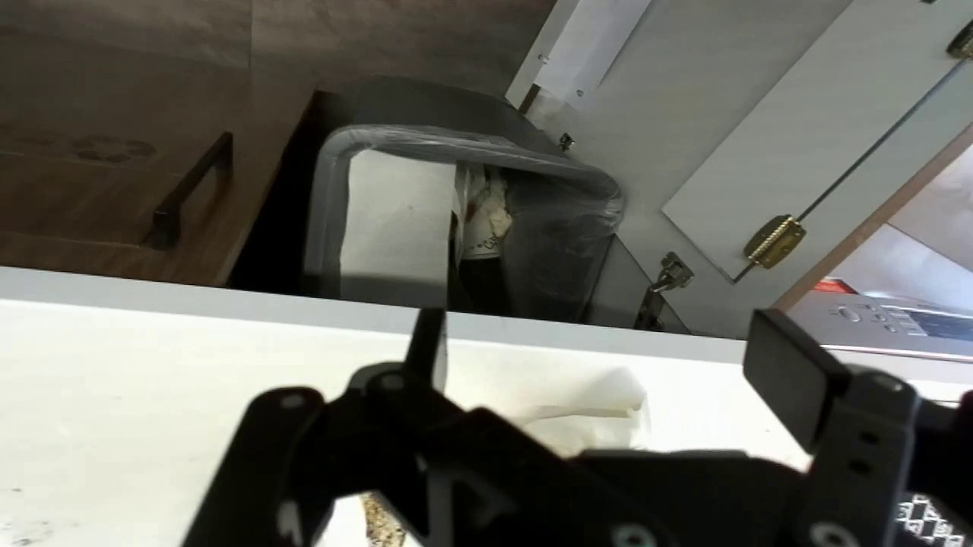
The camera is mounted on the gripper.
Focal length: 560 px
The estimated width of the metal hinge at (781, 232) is 4 centimeters.
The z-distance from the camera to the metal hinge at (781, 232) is 53 centimeters.
